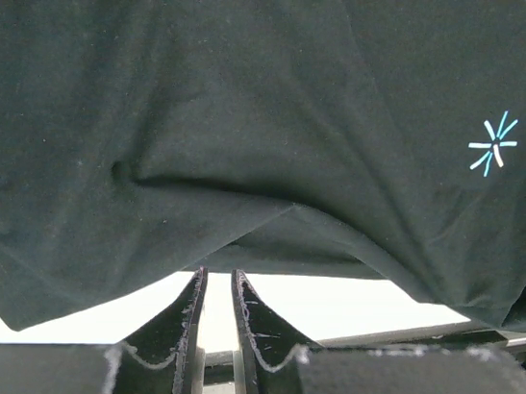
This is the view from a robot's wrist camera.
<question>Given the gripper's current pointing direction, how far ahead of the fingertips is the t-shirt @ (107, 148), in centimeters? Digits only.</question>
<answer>9.7</answer>
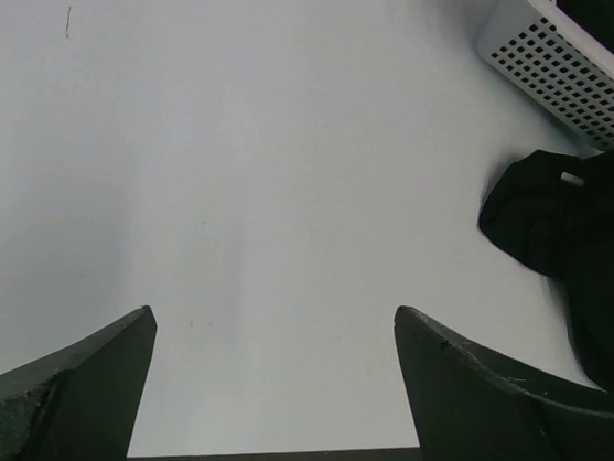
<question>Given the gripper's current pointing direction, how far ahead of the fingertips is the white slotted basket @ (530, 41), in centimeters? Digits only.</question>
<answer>33.3</answer>
